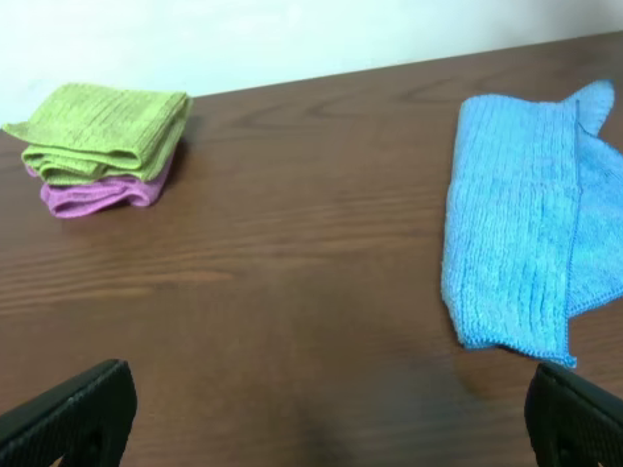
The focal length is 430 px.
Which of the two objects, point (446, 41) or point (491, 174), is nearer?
point (491, 174)

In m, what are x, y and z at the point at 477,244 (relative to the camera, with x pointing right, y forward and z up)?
(0.114, 0.290, -0.008)

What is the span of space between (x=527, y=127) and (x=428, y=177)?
10.6 cm

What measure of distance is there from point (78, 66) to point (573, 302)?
2.076 ft

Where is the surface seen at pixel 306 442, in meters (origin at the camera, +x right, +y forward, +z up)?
(-0.002, 0.230, -0.112)

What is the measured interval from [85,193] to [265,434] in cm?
28.5

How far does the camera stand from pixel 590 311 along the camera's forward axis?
26.4cm

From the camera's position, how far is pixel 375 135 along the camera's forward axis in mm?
460

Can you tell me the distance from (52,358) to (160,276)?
0.089 meters

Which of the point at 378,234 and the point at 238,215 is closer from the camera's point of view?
the point at 378,234

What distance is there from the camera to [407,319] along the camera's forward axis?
27.9cm

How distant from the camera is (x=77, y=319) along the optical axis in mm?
316

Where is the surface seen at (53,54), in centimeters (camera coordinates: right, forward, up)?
(-33.8, 57.0, 23.5)

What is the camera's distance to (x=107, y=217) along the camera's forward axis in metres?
0.408

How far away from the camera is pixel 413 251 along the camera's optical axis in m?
0.324

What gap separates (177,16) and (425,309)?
0.495 meters

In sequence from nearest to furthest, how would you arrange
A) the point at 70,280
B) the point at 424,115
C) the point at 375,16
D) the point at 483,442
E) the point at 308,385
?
the point at 483,442 → the point at 308,385 → the point at 70,280 → the point at 424,115 → the point at 375,16

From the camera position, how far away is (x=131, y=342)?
295 millimetres

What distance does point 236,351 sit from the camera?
0.913 ft

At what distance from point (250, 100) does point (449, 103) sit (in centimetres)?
25.4

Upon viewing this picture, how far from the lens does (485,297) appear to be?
0.258m

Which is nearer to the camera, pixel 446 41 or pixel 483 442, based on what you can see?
pixel 483 442

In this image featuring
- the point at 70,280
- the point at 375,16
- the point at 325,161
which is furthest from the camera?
the point at 375,16
